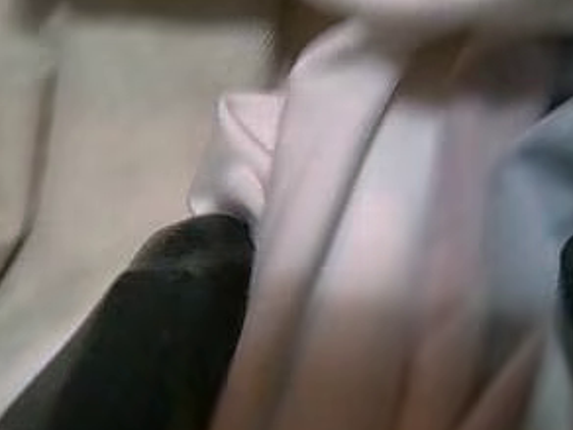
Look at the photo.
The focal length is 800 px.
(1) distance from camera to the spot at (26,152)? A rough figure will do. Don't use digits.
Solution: Five inches.
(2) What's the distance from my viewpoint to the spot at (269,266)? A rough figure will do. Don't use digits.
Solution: Four inches.
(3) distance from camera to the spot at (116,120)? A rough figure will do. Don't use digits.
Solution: Five inches.
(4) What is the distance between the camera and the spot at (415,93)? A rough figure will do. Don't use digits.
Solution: Four inches.
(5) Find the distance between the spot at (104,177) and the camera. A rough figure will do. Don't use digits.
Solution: Five inches.
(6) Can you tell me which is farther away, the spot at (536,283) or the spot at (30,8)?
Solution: The spot at (30,8).
